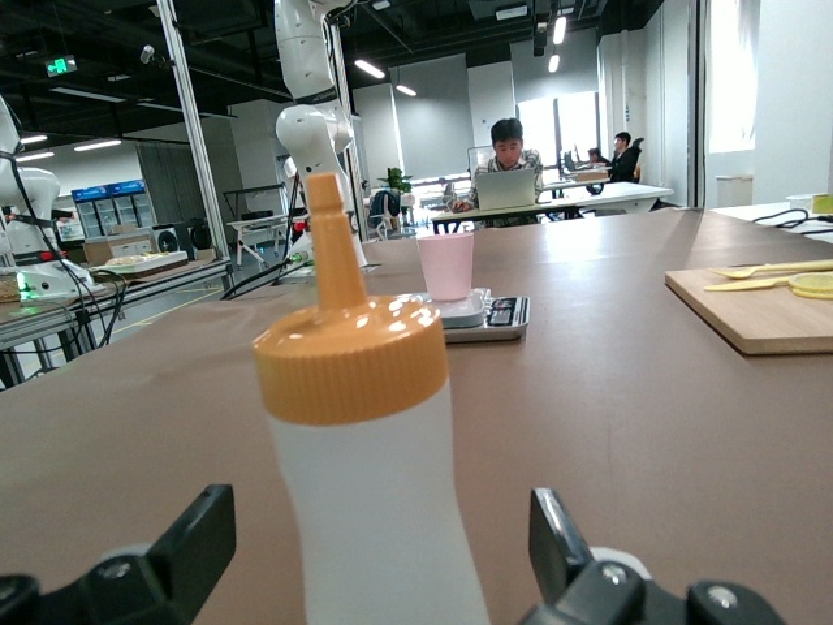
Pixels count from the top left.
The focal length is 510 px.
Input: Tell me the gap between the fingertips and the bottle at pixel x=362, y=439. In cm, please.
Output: 5.1cm
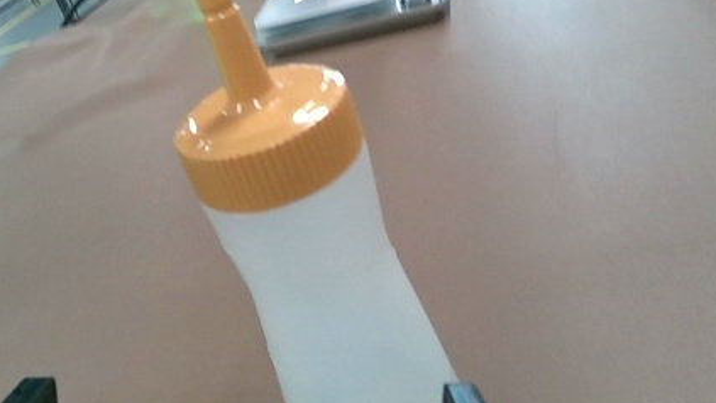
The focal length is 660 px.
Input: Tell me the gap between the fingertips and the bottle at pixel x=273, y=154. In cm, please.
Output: 6.1cm
